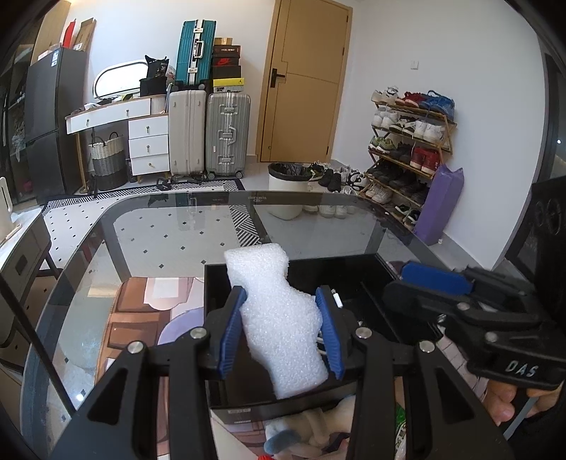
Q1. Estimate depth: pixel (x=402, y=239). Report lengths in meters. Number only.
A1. 0.422

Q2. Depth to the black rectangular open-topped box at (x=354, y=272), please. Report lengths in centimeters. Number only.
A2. 22.3

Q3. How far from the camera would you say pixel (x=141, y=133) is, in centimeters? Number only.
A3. 131.8

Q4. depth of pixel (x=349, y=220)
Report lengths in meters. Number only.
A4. 0.490

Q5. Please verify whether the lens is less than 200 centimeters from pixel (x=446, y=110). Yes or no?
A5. yes

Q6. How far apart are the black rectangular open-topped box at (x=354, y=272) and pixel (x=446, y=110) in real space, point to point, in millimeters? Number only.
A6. 1457

